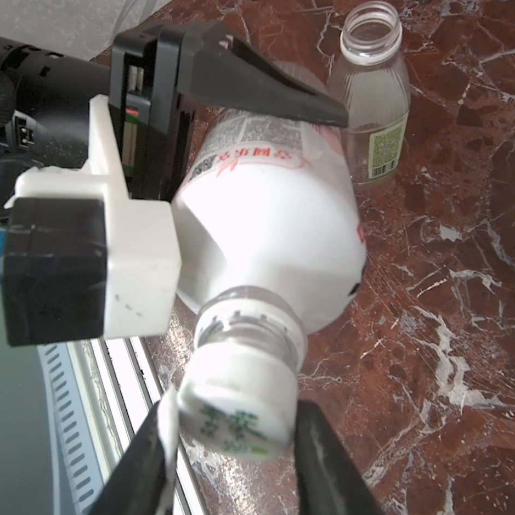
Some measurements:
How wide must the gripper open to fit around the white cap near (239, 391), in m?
Roughly 0.027 m.
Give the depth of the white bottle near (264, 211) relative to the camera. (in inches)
Roughly 4.5 in.
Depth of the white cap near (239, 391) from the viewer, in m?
Roughly 0.081 m.
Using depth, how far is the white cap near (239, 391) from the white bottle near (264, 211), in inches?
Roughly 2.0 in.
